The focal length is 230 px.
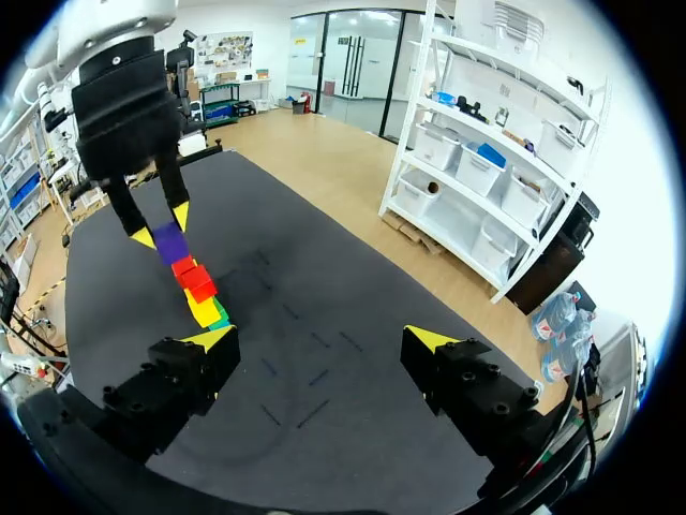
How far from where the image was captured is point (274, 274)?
1.294 feet

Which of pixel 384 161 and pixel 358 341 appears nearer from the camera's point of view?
pixel 358 341

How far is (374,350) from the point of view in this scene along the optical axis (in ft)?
1.042

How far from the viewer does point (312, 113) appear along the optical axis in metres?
3.660

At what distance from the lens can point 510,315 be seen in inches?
46.36

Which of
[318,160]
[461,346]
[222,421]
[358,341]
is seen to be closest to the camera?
[461,346]

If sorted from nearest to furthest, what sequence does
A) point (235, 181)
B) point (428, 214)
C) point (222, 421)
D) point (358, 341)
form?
point (222, 421), point (358, 341), point (235, 181), point (428, 214)

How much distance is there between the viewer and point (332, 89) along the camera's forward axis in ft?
10.465

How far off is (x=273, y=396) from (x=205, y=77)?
4033mm

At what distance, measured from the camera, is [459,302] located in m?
1.253

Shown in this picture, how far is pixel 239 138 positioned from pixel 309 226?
9.076 ft

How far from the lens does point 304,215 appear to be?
1.684ft

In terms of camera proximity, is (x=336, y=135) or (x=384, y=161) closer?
(x=384, y=161)

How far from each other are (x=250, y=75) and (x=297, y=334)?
14.328 feet

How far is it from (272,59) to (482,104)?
3792 millimetres

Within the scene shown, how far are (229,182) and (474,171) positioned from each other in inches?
48.53

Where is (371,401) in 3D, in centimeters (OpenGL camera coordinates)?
(6.0, -21.2, -26.1)

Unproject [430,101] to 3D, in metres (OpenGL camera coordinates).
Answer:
(0.608, 0.884, -1.037)

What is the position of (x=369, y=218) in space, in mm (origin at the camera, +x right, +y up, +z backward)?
(317, 244, -1728)

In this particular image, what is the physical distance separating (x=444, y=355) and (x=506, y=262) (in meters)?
1.801

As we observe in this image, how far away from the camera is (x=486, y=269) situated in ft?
4.126

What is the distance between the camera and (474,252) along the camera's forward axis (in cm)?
130.0

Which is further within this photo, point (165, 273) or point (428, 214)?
point (428, 214)
